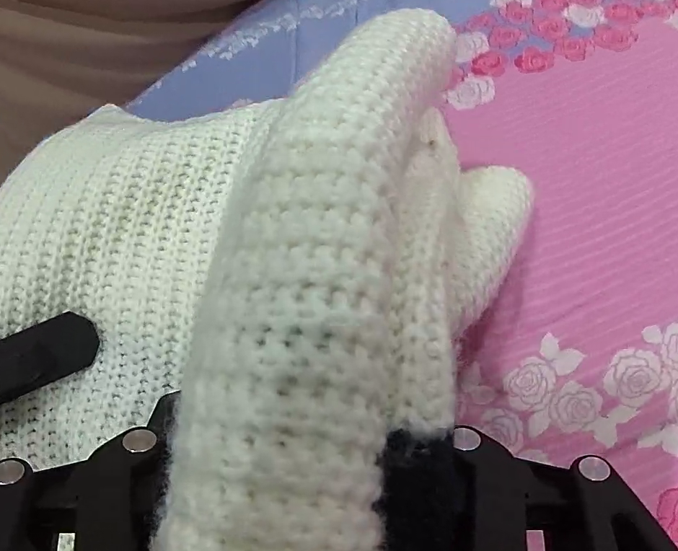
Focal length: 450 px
* **cream knit garment (x, y):** (x=310, y=279)
* **the spot at (x=579, y=57) camera range (cm):** 25.0
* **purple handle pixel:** not in view
* **farther item, the spot at (x=627, y=193) vs the spot at (x=324, y=34):** spot at (x=324, y=34)
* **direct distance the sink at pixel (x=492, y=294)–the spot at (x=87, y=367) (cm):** not in this picture
